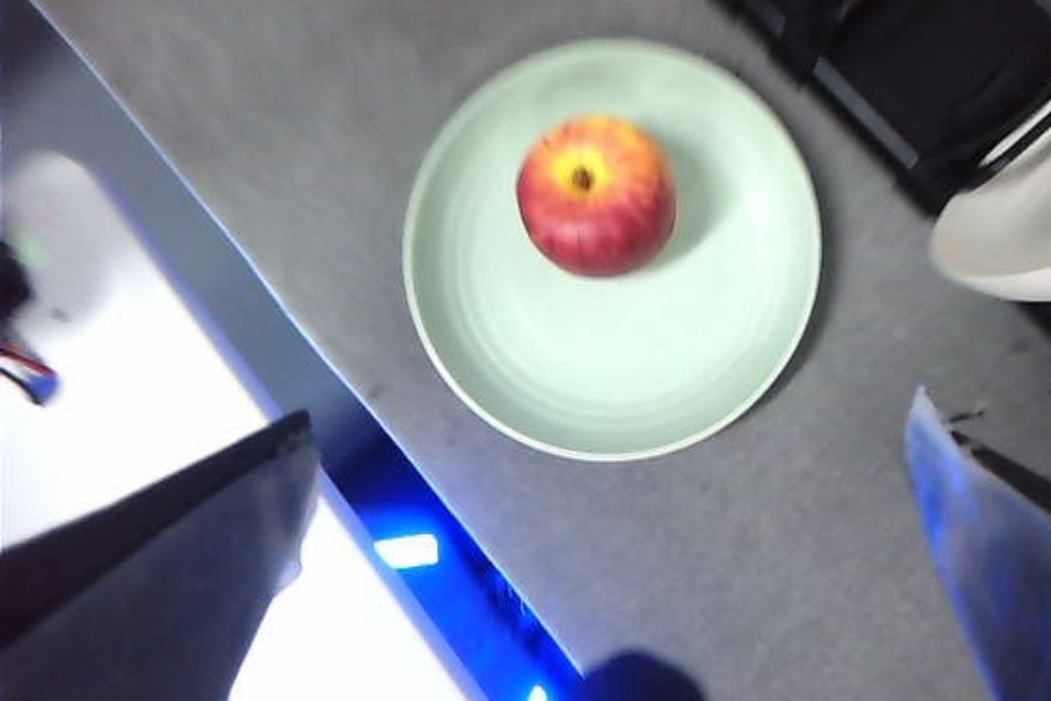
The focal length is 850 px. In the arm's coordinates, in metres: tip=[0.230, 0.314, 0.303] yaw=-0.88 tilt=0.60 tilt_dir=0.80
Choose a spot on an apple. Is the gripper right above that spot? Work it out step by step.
Apple: at (595, 180)
Going straight down, the gripper lands at: (654, 459)
Error right in the picture: about -0.025 m
Error up in the picture: about 0.116 m
Picture right, in the arm's axes = (cos(yaw), sin(yaw)) = (cos(-0.88), sin(-0.88)) = (0.637, -0.771)
Picture up, in the arm's axes = (-sin(yaw), cos(yaw)) = (0.771, 0.637)
Move = error right * picture right + error up * picture up = -0.025 * (0.637, -0.771) + 0.116 * (0.771, 0.637) = (0.074, 0.093) m
Goal = tip + move = (0.230, 0.314) + (0.074, 0.093) = (0.304, 0.407) m
Distance to move = sqrt(0.074^2 + 0.093^2) = 0.119 m
Lined up (within 0.02 m)? 0.119 >= 0.02, so no
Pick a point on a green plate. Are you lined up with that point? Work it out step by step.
Green plate: at (625, 368)
Going straight down, the gripper lands at: (654, 459)
Error right in the picture: about -0.015 m
Error up in the picture: about 0.043 m
Picture right, in the arm's axes = (cos(yaw), sin(yaw)) = (cos(-0.88), sin(-0.88)) = (0.637, -0.771)
Picture up, in the arm's axes = (-sin(yaw), cos(yaw)) = (0.771, 0.637)
Move = error right * picture right + error up * picture up = -0.015 * (0.637, -0.771) + 0.043 * (0.771, 0.637) = (0.024, 0.039) m
Goal = tip + move = (0.230, 0.314) + (0.024, 0.039) = (0.254, 0.353) m
Distance to move = sqrt(0.024^2 + 0.039^2) = 0.046 m
Lined up (within 0.02 m)? 0.046 >= 0.02, so no
